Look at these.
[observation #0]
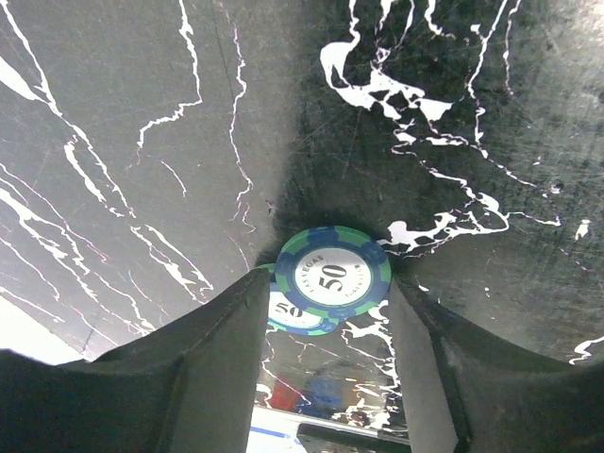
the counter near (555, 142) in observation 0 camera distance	8.8 cm
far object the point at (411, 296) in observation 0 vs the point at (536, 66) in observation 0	the point at (411, 296) in observation 0
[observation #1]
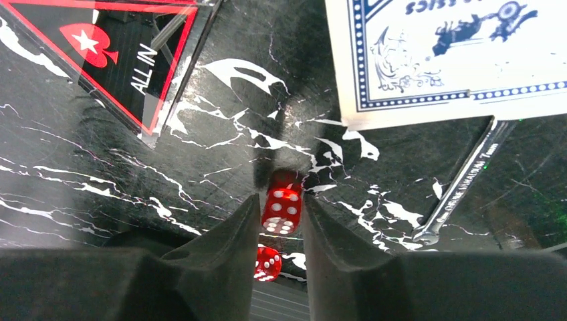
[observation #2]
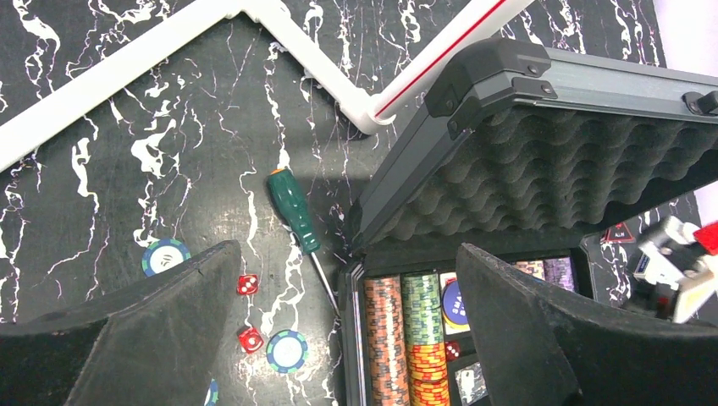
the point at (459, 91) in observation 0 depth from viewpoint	8.7 cm
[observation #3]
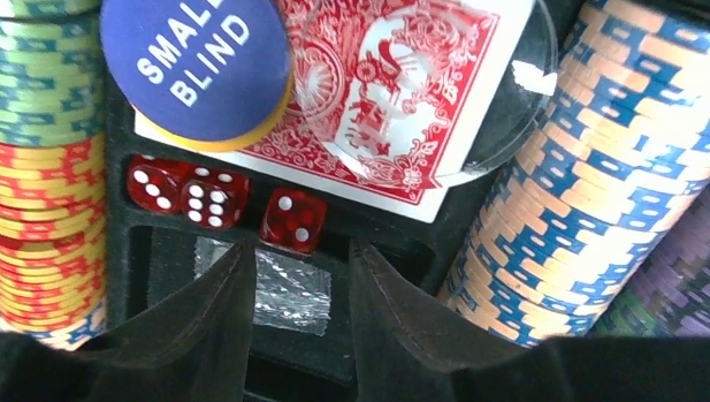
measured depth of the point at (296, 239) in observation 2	37.4 cm
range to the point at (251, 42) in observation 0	9.3 cm
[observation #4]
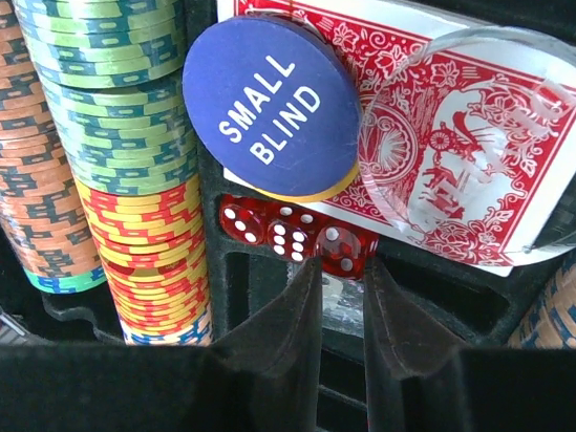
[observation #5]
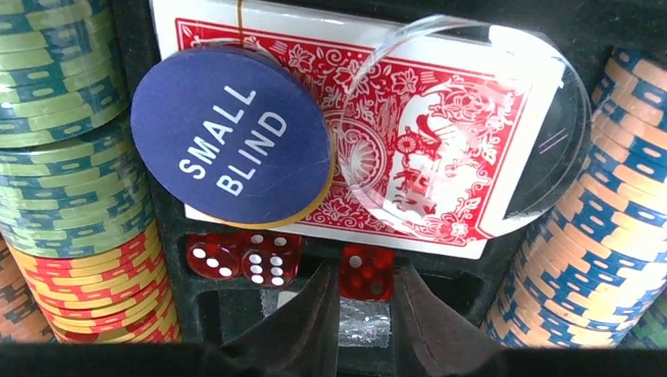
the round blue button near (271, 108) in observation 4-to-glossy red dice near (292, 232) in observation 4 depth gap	3.9 cm
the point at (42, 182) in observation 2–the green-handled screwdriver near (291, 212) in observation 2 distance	21.0 cm
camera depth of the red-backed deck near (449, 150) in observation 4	10.0 cm
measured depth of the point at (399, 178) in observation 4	11.1 cm
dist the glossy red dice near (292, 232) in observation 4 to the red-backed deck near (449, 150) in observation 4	6.4 cm
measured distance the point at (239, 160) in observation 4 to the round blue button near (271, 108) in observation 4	2.1 cm
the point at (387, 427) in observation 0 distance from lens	28.3 cm
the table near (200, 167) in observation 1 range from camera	14.3 cm
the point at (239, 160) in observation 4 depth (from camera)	12.6 cm
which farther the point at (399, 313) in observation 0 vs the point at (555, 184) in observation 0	the point at (399, 313) in observation 0
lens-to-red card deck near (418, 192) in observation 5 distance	11.4 cm
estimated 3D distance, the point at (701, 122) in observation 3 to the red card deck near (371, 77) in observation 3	6.5 cm
